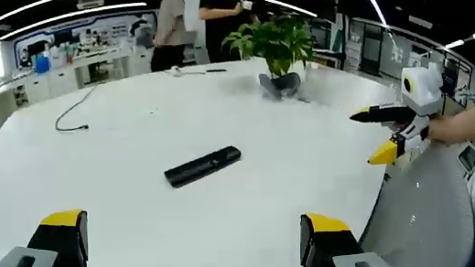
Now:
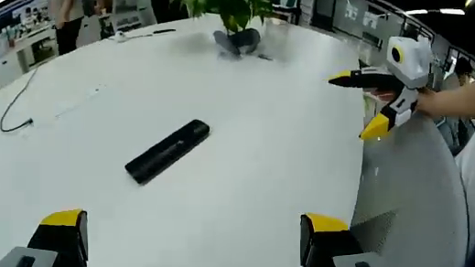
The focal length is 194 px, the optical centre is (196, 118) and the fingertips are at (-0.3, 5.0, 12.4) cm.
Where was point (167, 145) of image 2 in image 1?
[203, 162]
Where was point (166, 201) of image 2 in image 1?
[192, 204]
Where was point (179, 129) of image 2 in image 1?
[216, 151]
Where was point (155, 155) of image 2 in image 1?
[191, 168]
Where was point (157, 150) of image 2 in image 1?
[194, 164]
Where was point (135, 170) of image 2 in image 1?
[173, 176]
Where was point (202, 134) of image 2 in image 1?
[234, 158]
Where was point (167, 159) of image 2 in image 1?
[201, 173]
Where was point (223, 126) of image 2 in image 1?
[254, 153]
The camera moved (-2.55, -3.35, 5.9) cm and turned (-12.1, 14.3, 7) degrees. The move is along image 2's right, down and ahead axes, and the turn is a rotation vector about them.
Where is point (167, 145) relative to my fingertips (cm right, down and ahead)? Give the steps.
Match in image 1: (203, 162)
Lens distortion: small
With the camera's turn undone = (203, 162) rotated by (12.1, -14.3, -7) degrees = (157, 122)
Shift in y = 122 - 145 = -23 px
Pixels from centre = 122 - 118 = 4 px
Depth = (focal length * move down - pixels from centre * move ahead) / shift = (194 * (-3.35) - 4 * 5.9) / (-23) = (-649.9 - 23.6) / (-23) = -673.5 / (-23) = 29.3 cm
Right of the camera ≈ -4.6 cm
Down from the camera ≈ 4.2 cm
From the fingertips = (right, down, depth) - fingertips = (-4.6, 4.2, 29.3) - (-0.3, 5.0, 12.4) = (-4.3, -0.8, 16.9) cm
Between the fingers? no
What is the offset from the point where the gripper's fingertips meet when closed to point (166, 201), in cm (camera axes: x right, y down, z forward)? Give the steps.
Match in image 1: (192, 204)
Lens distortion: small
With the camera's turn undone = (192, 204) rotated by (12.1, -14.3, -7) degrees = (152, 163)
Shift in y = 163 - 201 = -38 px
Pixels from centre = 163 - 118 = 45 px
Depth = (focal length * move down - pixels from centre * move ahead) / shift = (194 * (-3.35) - 45 * 5.9) / (-38) = (-649.9 - 265.5) / (-38) = -915.4 / (-38) = 24.1 cm
Right of the camera ≈ -4.1 cm
Down from the camera ≈ 11.1 cm
From the fingertips = (right, down, depth) - fingertips = (-4.1, 11.1, 24.1) - (-0.3, 5.0, 12.4) = (-3.8, 6.1, 11.7) cm
Between the fingers? no
